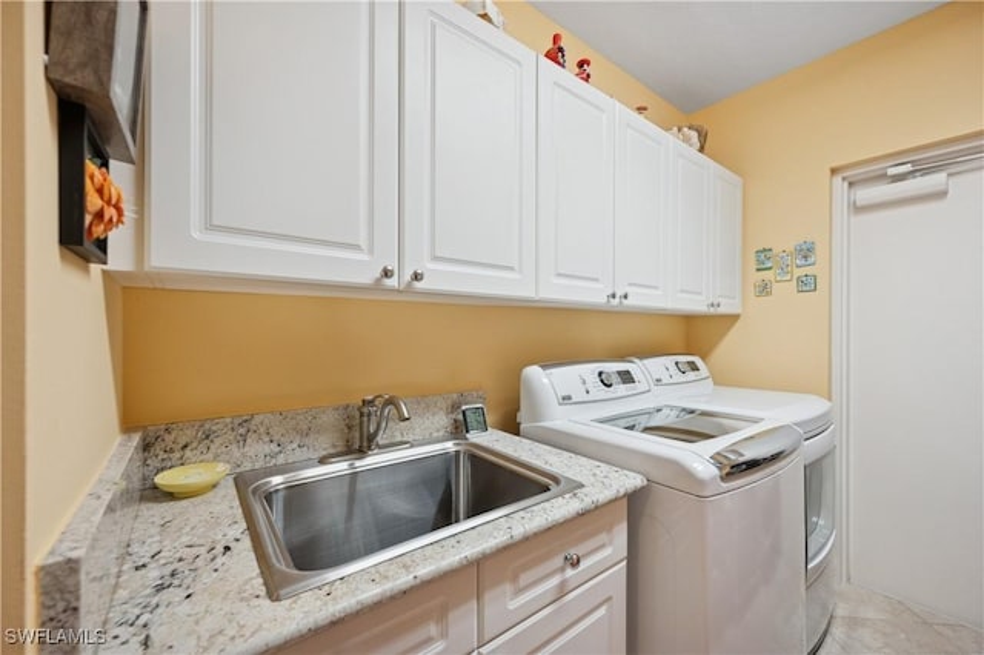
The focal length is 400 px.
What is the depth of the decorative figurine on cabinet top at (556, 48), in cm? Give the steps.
Endpoints: (559, 32), (559, 66)
True size ≈ 12.4 cm
Size in pixels = 66 − 32 = 34 px
Distance from the camera = focal length × true size / size in pixels = 400 × 12.4 / 34 = 145.9 cm
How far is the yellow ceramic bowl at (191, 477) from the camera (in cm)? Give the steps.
Endpoints: (154, 485), (229, 467)
True size ≈ 17.4 cm
Size in pixels = √((229 − 154)² + (485 − 467)²) = 77 px
Distance from the camera = focal length × true size / size in pixels = 400 × 17.4 / 77 = 90.4 cm
